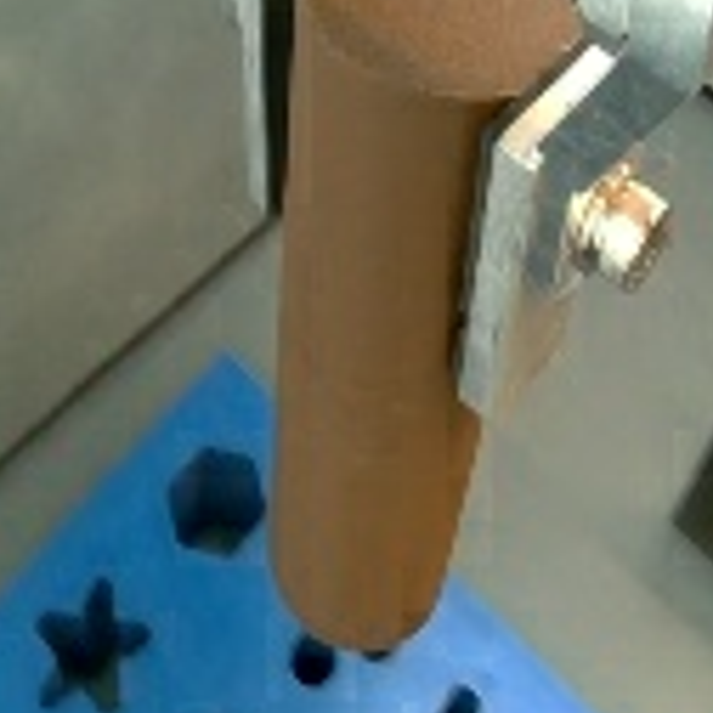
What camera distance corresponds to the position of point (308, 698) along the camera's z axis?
0.34m

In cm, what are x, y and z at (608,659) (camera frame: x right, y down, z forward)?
(11.7, 10.6, 40.8)

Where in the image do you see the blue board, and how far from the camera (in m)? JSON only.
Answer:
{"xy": [189, 500], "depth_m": 0.400}

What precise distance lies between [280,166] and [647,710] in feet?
1.05

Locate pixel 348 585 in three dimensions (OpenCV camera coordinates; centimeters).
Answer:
(-0.2, 3.4, 17.3)

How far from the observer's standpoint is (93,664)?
1.214ft

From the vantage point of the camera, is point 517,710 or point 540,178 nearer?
point 540,178

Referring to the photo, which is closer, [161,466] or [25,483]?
[161,466]

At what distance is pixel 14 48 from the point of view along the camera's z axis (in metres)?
0.43

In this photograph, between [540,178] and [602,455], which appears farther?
[602,455]

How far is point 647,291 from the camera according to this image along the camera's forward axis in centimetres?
52.4

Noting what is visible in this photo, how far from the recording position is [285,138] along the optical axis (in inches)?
5.83

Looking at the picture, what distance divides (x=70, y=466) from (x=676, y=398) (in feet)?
1.05

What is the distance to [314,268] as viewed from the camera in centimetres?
14.0

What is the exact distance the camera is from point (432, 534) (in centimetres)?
17.0

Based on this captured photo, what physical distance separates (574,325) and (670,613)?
13.9 centimetres

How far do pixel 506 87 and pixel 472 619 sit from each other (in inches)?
10.34

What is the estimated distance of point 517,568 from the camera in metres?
0.43
